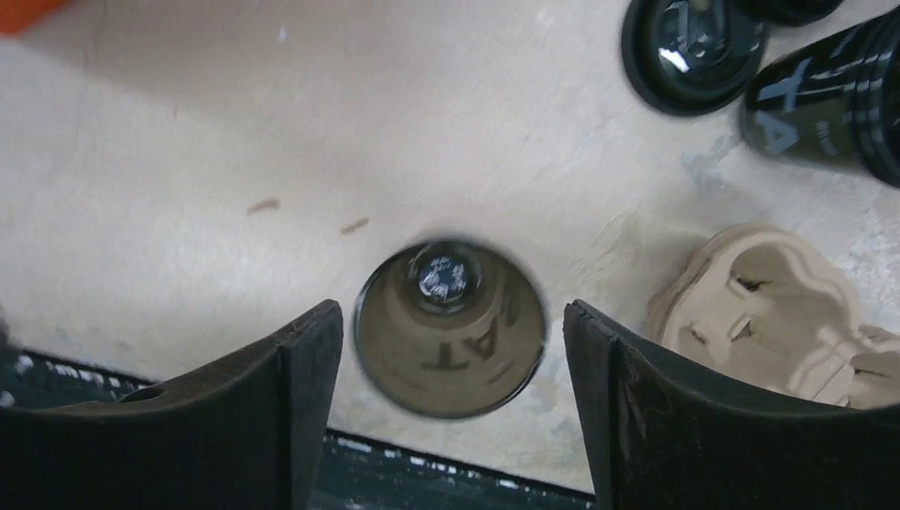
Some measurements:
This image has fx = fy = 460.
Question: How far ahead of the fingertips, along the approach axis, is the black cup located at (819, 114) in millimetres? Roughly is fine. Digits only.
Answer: 114

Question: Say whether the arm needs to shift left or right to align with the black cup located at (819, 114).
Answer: right

